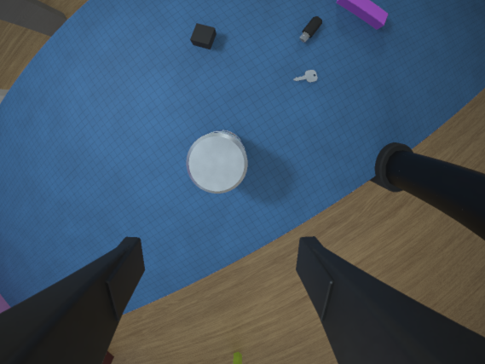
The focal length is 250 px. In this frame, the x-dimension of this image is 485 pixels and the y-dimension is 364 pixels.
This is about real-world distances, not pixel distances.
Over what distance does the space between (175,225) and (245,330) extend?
1469mm

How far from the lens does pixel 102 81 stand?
0.361m

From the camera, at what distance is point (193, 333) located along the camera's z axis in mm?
1534

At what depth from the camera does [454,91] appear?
37.4 cm

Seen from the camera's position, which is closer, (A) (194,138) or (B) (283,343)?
(A) (194,138)

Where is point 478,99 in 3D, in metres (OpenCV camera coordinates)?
(1.734, -0.607, 1.167)

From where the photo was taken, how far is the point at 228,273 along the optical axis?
1407mm

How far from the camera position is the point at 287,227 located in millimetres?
433

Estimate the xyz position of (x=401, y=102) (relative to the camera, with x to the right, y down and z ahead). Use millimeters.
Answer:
(295, -148, 381)

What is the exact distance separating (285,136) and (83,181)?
1.227 feet

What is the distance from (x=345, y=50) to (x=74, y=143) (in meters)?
0.512

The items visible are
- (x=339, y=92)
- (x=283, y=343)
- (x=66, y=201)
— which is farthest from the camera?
(x=283, y=343)

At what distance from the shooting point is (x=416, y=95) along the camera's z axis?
0.378 meters

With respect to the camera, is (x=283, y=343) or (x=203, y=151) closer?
(x=203, y=151)

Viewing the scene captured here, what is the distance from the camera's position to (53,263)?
1.467 feet

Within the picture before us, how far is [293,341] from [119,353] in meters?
1.483

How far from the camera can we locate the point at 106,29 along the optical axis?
337mm
